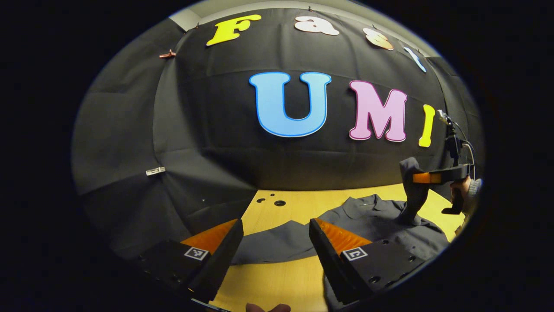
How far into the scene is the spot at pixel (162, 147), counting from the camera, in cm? about 47.5 centimetres
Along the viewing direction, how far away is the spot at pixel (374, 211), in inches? about 17.6 inches
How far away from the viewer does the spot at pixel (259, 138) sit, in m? about 0.595 metres
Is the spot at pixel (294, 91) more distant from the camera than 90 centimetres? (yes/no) no
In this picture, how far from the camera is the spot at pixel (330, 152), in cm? about 59.3 centimetres
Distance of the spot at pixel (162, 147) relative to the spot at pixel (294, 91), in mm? about 646 millimetres
